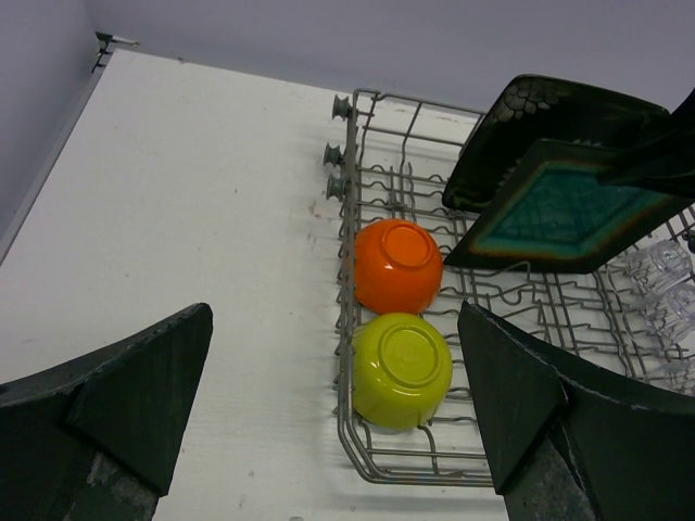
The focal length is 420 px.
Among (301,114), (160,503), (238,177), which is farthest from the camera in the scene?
(301,114)

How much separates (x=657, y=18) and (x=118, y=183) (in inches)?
28.99

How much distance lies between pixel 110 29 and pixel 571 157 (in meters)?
0.644

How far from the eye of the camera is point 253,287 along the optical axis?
45.2cm

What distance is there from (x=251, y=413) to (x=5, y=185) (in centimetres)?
37.5

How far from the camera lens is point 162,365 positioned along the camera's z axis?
11.2 centimetres

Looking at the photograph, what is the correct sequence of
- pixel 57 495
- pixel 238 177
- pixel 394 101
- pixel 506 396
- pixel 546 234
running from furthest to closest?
pixel 394 101
pixel 238 177
pixel 546 234
pixel 506 396
pixel 57 495

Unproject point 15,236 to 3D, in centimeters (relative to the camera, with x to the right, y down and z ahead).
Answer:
(-35.4, -2.9, 43.7)

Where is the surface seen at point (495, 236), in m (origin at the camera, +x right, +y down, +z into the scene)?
(0.155, -0.031, 0.464)

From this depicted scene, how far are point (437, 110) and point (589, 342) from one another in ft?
1.343

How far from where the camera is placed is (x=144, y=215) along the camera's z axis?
1.546 feet

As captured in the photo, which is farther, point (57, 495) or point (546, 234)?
point (546, 234)

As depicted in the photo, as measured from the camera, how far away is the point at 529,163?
381 mm

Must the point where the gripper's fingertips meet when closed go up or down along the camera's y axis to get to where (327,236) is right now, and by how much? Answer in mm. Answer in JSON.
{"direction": "up", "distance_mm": 58}

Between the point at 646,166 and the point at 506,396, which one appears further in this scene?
the point at 646,166

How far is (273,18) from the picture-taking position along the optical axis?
0.588m

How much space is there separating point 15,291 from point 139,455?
1.331ft

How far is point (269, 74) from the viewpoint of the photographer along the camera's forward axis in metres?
0.656

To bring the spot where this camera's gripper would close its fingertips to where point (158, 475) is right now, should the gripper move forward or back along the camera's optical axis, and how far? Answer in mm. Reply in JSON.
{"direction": "back", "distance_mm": 37}

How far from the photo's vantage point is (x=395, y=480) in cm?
32.0

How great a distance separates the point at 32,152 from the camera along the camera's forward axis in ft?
1.648

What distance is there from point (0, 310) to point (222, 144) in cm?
29.8

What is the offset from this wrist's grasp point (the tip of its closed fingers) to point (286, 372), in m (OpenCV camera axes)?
(-0.058, 0.082, 0.264)

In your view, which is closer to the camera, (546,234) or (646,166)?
(646,166)

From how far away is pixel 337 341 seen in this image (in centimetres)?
43.9

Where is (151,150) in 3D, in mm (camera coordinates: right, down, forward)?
(-251, -141, 520)

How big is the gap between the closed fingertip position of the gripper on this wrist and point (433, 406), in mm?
263
